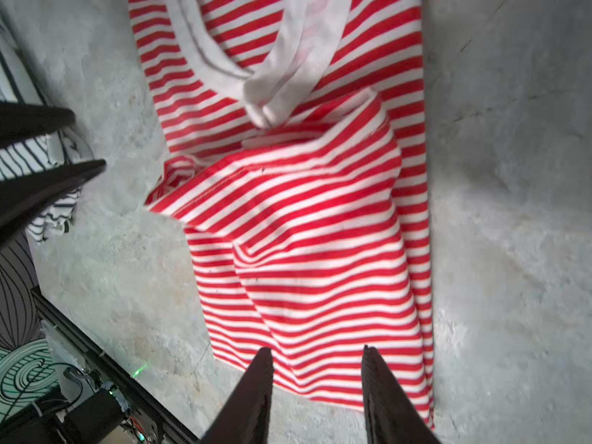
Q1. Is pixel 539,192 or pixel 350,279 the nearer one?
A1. Pixel 539,192.

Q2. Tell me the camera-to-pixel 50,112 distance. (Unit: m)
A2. 0.156 metres.

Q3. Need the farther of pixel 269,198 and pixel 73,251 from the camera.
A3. Pixel 73,251.

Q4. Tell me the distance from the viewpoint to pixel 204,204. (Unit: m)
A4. 0.163 metres.

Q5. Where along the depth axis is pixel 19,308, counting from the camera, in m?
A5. 0.540 metres.

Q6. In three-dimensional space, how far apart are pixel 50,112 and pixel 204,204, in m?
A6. 0.101 metres.

